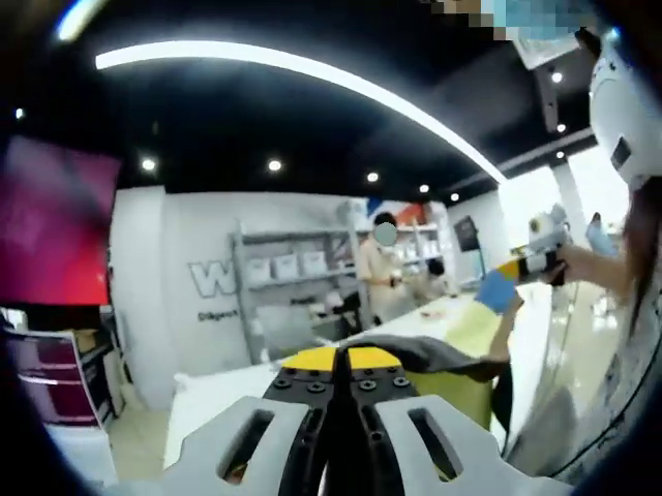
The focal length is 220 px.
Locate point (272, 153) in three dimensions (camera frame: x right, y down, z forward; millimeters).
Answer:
(-878, -1322, 2782)

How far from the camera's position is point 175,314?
2081 millimetres

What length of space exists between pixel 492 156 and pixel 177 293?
5.791 meters

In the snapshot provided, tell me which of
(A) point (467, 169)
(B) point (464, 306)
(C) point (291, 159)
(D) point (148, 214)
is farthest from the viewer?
(A) point (467, 169)

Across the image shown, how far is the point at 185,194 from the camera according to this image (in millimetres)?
2458

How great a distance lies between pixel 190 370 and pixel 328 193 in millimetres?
3543

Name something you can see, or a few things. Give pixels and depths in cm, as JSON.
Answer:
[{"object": "table", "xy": [207, 405], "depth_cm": 58.3}]

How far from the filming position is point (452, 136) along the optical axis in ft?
7.330

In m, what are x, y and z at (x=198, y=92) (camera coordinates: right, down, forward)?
(-1.381, -1.566, 1.463)

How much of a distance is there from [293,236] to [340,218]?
2.952 ft

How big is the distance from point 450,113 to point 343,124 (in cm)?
149.8

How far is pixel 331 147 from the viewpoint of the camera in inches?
116.10

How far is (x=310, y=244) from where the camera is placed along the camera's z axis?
3407mm

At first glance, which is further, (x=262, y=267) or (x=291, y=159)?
(x=291, y=159)

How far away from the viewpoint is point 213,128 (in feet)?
6.645

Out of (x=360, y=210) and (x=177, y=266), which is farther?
(x=360, y=210)

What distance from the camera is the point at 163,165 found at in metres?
2.184

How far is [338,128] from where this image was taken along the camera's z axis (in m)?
2.606
